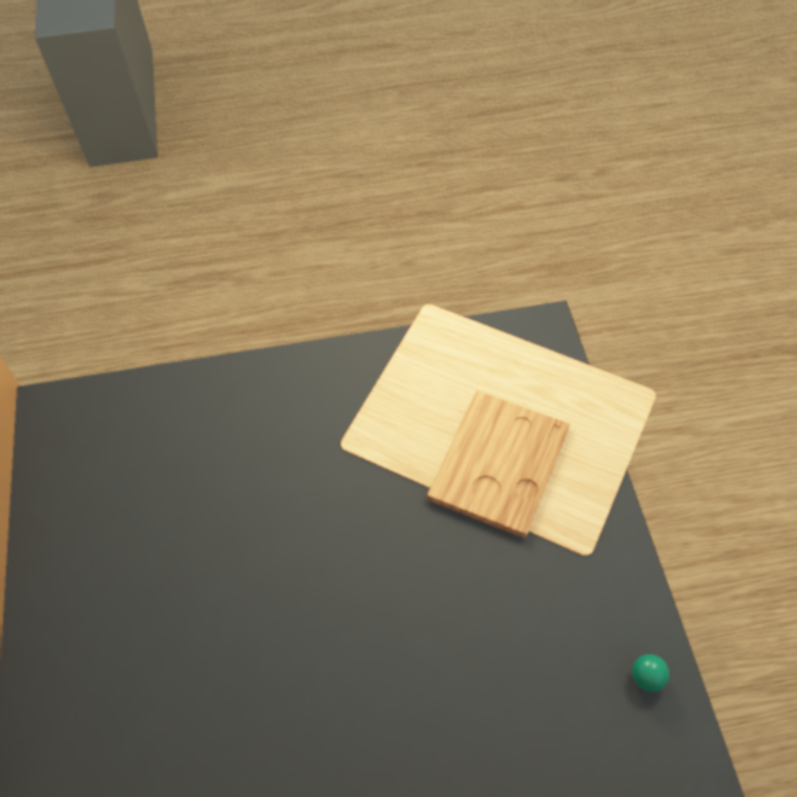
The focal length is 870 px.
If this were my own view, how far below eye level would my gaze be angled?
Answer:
about 58°
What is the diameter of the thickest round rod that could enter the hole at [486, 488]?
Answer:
about 3.8 cm
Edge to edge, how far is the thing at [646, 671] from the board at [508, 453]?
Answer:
about 19.2 cm
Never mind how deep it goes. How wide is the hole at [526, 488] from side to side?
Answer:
about 2.9 cm
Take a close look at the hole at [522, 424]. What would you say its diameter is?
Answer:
about 2.4 cm
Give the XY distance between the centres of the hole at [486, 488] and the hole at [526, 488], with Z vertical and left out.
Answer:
about 5.1 cm
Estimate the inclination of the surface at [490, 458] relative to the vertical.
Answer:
about 90°
